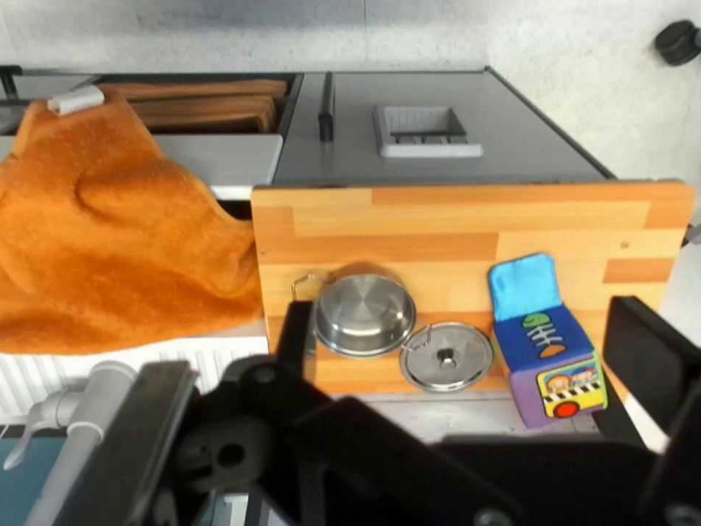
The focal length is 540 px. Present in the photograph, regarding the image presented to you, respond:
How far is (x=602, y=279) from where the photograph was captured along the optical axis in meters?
0.519

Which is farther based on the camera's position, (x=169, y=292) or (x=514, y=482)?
(x=169, y=292)

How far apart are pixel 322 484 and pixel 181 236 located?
0.462 meters

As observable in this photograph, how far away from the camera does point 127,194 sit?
20.21 inches

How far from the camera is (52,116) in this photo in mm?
517

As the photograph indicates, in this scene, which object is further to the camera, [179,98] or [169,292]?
[179,98]

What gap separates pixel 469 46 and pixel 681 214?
634mm

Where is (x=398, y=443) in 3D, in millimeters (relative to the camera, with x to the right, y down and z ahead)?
(8, 29, 85)

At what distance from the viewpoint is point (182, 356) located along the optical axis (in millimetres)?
594

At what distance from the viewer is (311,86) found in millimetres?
906

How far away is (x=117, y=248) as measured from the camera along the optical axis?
53.1 cm

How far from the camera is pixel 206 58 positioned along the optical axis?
1.041 m

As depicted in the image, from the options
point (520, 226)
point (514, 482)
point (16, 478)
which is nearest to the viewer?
point (514, 482)

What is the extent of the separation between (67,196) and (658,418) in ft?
1.673

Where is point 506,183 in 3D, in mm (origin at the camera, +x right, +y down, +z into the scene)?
(145, -74, 490)

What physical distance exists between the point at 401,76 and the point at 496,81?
0.559ft

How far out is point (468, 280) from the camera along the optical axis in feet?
1.721

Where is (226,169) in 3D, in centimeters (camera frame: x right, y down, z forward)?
(-12.3, -9.3, 54.5)

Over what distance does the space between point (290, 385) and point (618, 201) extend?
1.506 feet

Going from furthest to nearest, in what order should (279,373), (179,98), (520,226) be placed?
1. (179,98)
2. (520,226)
3. (279,373)

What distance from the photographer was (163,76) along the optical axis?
3.392 feet

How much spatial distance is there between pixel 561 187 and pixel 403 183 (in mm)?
144

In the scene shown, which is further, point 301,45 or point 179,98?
point 301,45
